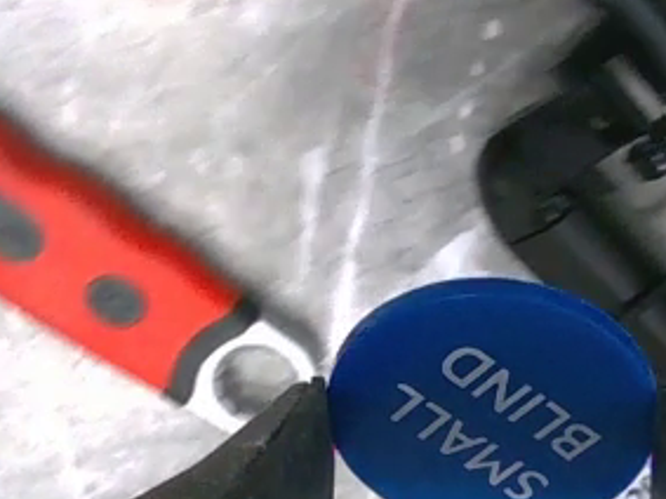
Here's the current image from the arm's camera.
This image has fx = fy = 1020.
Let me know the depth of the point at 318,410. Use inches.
5.3 in.
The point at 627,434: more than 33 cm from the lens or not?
No.
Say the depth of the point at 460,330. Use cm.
13.6 cm.
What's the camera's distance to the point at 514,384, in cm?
13.9 cm.
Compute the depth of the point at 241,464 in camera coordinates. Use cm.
11.3 cm.
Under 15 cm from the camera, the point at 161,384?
No.
